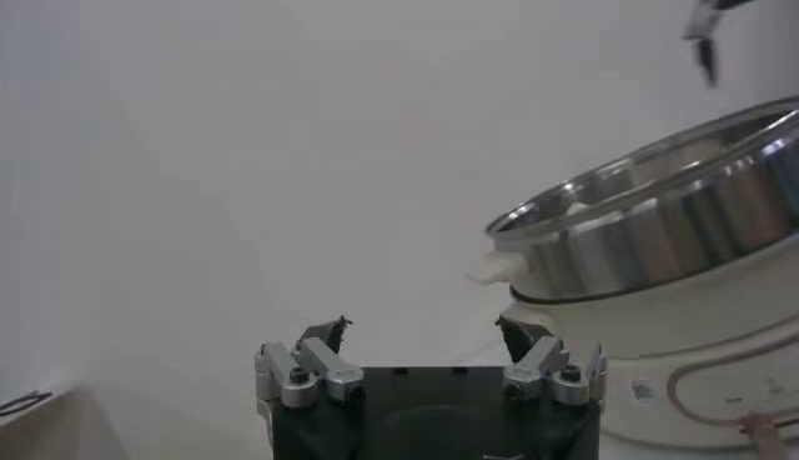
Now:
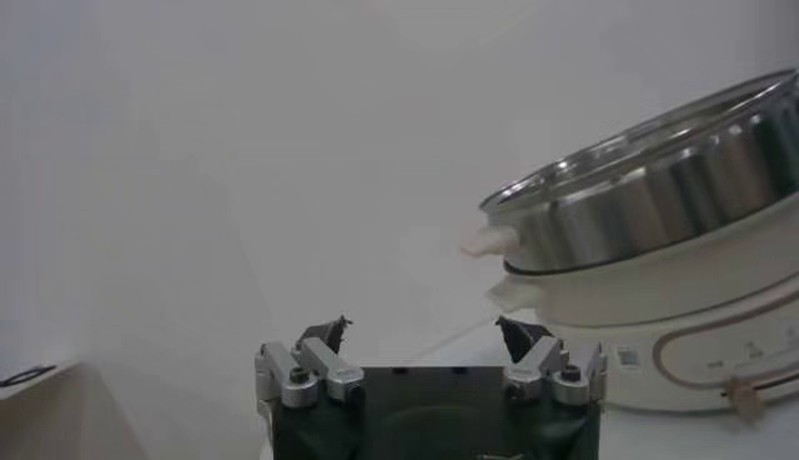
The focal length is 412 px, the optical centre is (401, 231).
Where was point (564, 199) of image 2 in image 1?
[574, 228]
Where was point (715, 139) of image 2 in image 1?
[727, 170]
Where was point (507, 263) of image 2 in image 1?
[514, 290]
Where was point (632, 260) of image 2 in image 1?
[644, 292]
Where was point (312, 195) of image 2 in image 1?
[315, 216]
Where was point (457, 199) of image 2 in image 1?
[461, 220]
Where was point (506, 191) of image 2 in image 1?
[512, 214]
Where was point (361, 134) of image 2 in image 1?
[364, 155]
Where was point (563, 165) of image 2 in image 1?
[569, 187]
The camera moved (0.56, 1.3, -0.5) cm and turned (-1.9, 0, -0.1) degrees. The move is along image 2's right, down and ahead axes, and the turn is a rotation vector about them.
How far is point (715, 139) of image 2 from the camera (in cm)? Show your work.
Same point in image 1: (727, 170)
Lens distortion: small
Without the rotation = (727, 170) rotated by (1.9, 0, 0.1) degrees = (729, 157)
Disparity in y = 157 - 139 = 18 px
Pixels from centre = 157 - 231 = -74 px
Depth = (focal length · move down - pixels from centre · move ahead) / disparity = (412 · 1.3 - (-74) · (-0.5)) / 18 = (535.6 - 37) / 18 = 498.6 / 18 = 27.7 cm
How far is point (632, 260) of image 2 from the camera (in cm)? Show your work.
Same point in image 1: (644, 292)
Lens distortion: small
Without the rotation = (644, 292) rotated by (1.9, 0, 0.1) degrees = (643, 279)
Disparity in y = 279 - 260 = 19 px
Pixels from centre = 279 - 231 = 48 px
Depth = (focal length · move down - pixels from centre · move ahead) / disparity = (412 · 1.3 - 48 · (-0.5)) / 19 = (535.6 - (-24)) / 19 = 559.6 / 19 = 29.5 cm
